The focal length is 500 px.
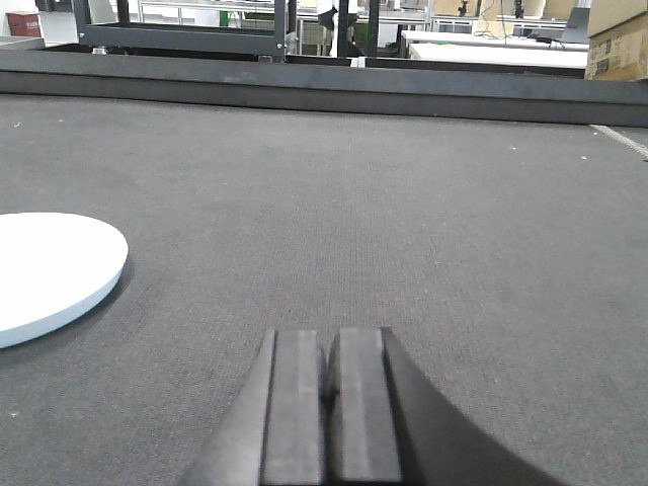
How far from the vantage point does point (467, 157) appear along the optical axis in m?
0.747

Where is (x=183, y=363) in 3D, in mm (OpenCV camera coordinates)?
(-87, 86, 313)

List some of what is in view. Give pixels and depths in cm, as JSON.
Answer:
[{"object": "dark woven mat", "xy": [425, 224], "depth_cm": 52.6}]

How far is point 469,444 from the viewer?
7.5cm

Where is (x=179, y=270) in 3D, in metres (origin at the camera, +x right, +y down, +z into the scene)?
(-0.119, 0.037, 0.416)

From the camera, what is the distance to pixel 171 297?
0.380m

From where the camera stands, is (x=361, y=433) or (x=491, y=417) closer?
(x=361, y=433)

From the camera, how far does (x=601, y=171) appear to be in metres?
0.708

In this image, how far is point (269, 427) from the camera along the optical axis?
3.25 inches

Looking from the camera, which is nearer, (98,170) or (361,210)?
(361,210)

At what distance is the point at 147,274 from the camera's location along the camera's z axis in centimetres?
40.6

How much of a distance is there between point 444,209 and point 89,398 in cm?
40.6

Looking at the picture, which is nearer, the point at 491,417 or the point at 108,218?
the point at 491,417

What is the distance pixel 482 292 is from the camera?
408 millimetres

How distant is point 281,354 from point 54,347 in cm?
27.7

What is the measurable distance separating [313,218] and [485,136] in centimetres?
46.1

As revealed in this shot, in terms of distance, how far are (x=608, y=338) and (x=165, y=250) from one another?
0.358m

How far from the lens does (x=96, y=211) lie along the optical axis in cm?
51.1
